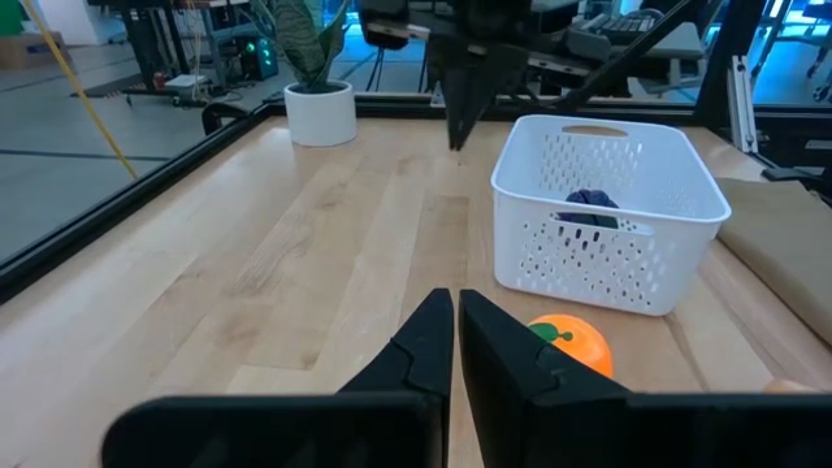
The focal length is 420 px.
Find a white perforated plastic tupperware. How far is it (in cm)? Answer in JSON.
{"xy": [651, 167], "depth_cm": 42.2}
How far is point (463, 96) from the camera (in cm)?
30.9
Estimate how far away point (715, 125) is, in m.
0.648
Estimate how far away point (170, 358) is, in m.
0.272
